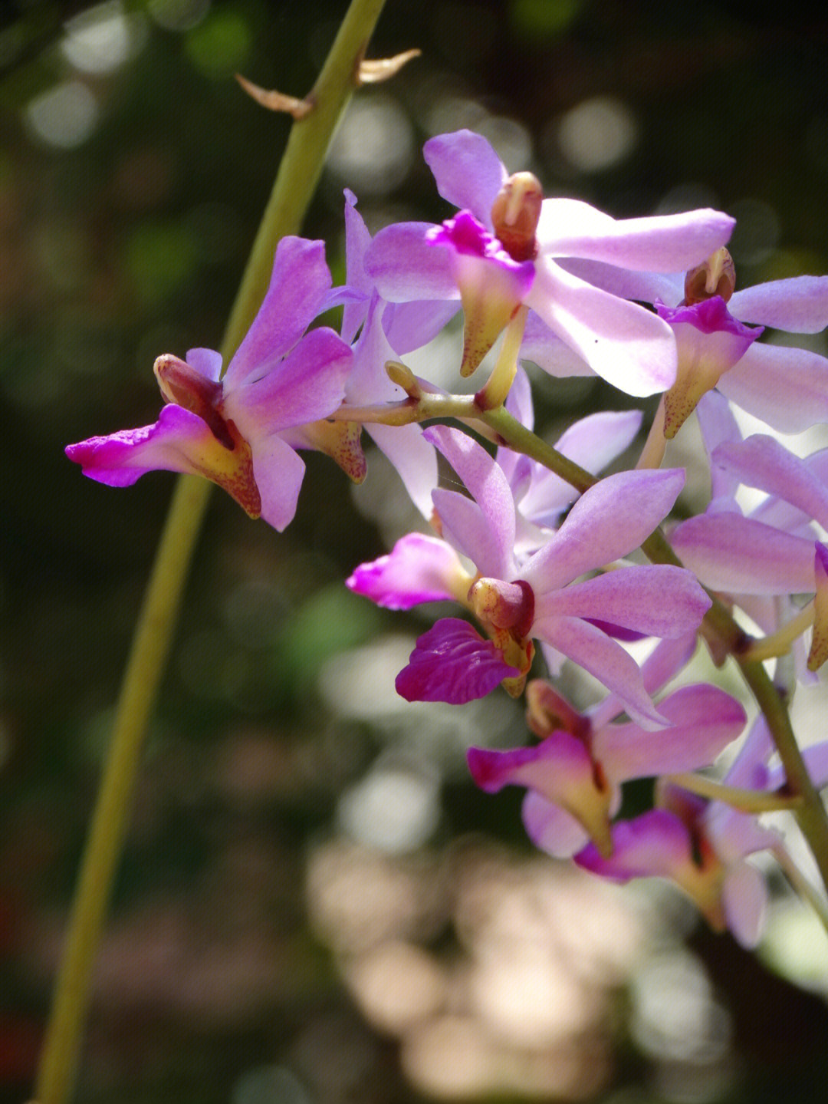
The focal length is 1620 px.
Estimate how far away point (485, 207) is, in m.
0.138
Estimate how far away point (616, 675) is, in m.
0.139
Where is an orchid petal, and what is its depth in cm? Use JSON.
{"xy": [633, 236], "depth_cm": 13.2}
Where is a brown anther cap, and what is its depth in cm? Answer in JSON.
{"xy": [518, 214], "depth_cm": 13.5}
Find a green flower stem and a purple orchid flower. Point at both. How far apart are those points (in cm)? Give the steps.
Green flower stem: at (735, 794), depth ≈ 15.2 cm
Purple orchid flower: at (527, 266), depth ≈ 13.3 cm
Gap in the image plane ≈ 5.1 cm
Depth gap = 15.2 − 13.3 = 1.9 cm
Distance = √(gap in the image plane² + depth gap²) = √(5.1² + 1.9²) = 5.4 cm
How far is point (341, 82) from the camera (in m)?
0.151
